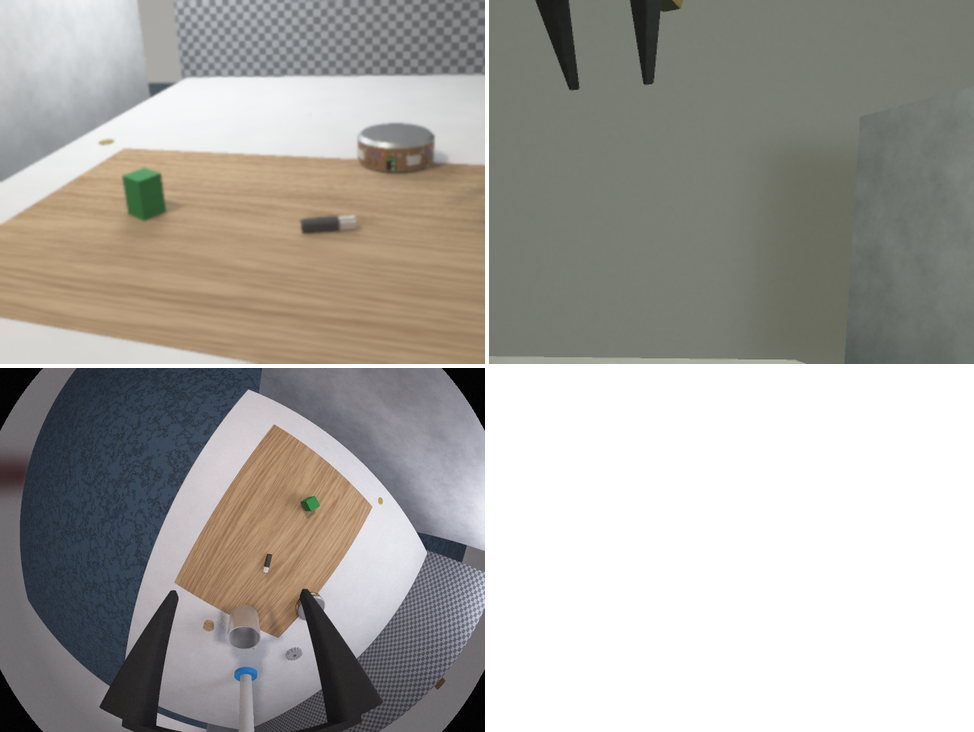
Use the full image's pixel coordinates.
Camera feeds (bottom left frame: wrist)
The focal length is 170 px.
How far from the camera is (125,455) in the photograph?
1104mm

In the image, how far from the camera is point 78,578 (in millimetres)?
1400

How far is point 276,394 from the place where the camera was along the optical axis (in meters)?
0.396

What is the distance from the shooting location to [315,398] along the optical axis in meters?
0.325

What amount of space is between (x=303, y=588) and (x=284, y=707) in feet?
2.693

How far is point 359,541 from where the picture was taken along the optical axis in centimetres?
41.9

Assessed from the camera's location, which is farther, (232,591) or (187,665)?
(187,665)

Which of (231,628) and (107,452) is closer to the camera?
(231,628)

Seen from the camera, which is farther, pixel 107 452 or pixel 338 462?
pixel 107 452

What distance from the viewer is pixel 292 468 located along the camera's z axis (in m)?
0.377

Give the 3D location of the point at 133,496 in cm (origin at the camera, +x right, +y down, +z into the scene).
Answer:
(-94.6, -46.6, 119.9)

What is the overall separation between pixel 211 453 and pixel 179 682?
2.954 ft

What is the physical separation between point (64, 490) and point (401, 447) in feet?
9.438

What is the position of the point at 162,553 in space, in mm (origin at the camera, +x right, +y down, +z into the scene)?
(-219, 10, 430)

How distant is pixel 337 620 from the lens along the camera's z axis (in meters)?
0.482

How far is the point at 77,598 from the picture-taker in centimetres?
147.4

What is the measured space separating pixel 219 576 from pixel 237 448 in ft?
1.097
